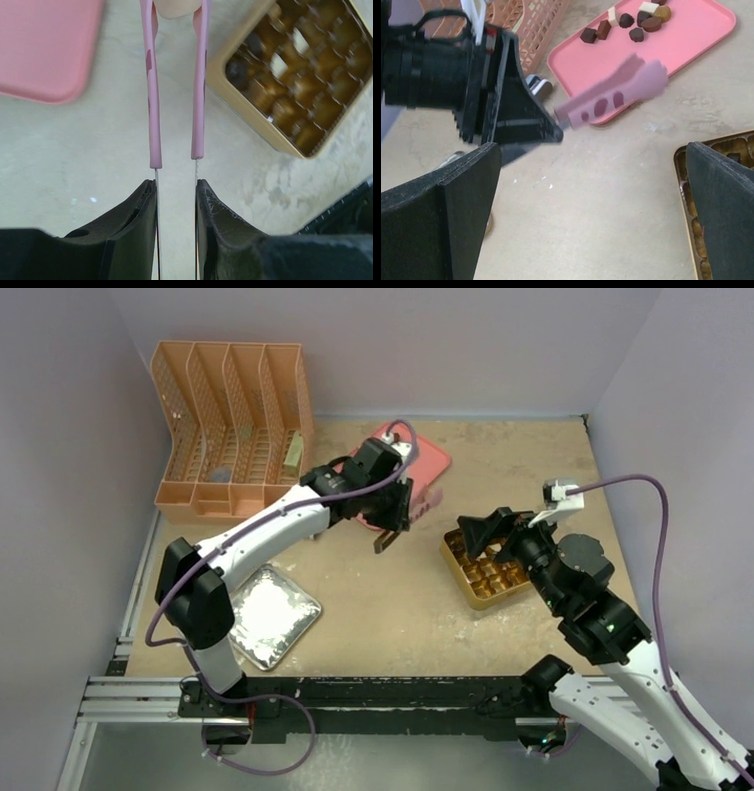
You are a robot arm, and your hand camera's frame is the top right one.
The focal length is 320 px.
How far should the hand move laterally to line up with the pink tray at (697, 37)?
Answer:
17.2 centimetres right
how far do the fingers have to go forward to get to the pink tray at (697, 37)
Answer:
35.6 centimetres
